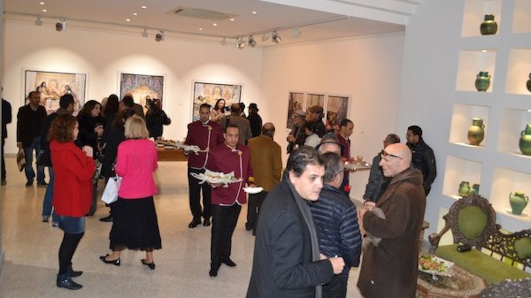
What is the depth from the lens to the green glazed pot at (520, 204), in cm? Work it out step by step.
Edges: (518, 191), (518, 215)
Real size parallel to the image plane ≈ 30.0 cm
Size in the image = 215 - 191 = 24 px
Focal length ≈ 480 px
Depth = focal length × real size / size in the image = 480 × 30.0 / 24 = 600.0 cm
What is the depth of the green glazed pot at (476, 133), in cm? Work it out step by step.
Edges: (475, 117), (475, 145)
Real size parallel to the image plane ≈ 39.1 cm
Size in the image = 145 - 117 = 28 px
Depth = focal length × real size / size in the image = 480 × 39.1 / 28 = 670.3 cm
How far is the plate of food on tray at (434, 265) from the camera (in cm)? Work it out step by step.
Edges: (418, 261), (451, 271)
Real size parallel to the image plane ≈ 31.8 cm
Size in the image = √((451 - 418)² + (271 - 261)²) = 34 px
Depth = focal length × real size / size in the image = 480 × 31.8 / 34 = 448.9 cm
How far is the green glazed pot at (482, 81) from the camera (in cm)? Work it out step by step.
Edges: (482, 71), (482, 91)
Real size parallel to the image plane ≈ 28.2 cm
Size in the image = 91 - 71 = 20 px
Depth = focal length × real size / size in the image = 480 × 28.2 / 20 = 676.8 cm
